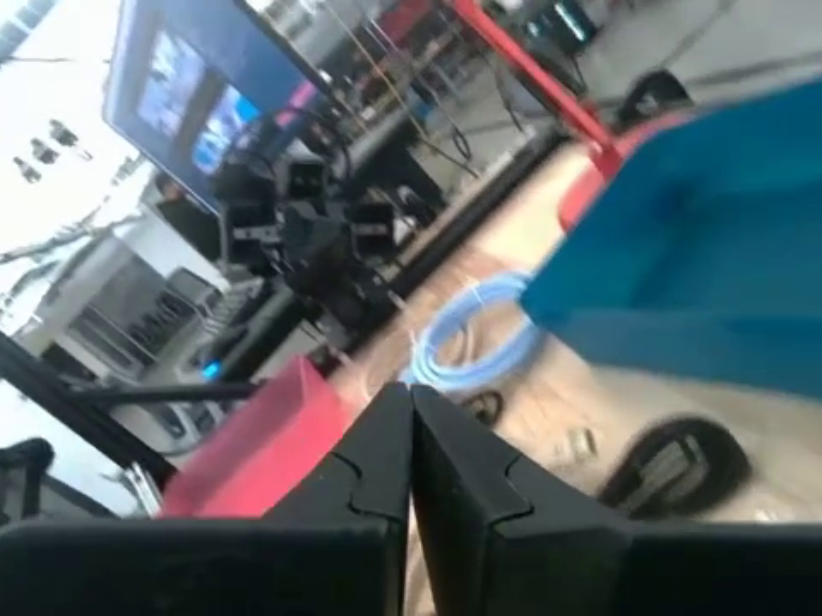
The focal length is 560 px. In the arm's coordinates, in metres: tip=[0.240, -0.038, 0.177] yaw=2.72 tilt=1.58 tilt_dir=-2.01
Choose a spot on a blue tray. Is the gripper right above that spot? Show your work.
Blue tray: pixel (723, 274)
Spot straight below the gripper: below the picture
Error right in the picture ≈ 0.136 m
Error up in the picture ≈ 0.249 m
Picture right, in the arm's axes = (cos(yaw), sin(yaw)) = (cos(2.72), sin(2.72)) = (-0.912, 0.409)
Picture up, in the arm's axes = (-sin(yaw), cos(yaw)) = (-0.409, -0.912)
Move = error right × picture right + error up × picture up = 0.136 × (-0.912, 0.409) + 0.249 × (-0.409, -0.912) = (-0.226, -0.171) m
Target = tip + move = (0.240, -0.038) + (-0.226, -0.171) = (0.014, -0.209) m
Length of the move = √((-0.226)² + (-0.171)²) = 0.283 m
Lined up (within 0.02 m)? 0.283 ≥ 0.02, so no
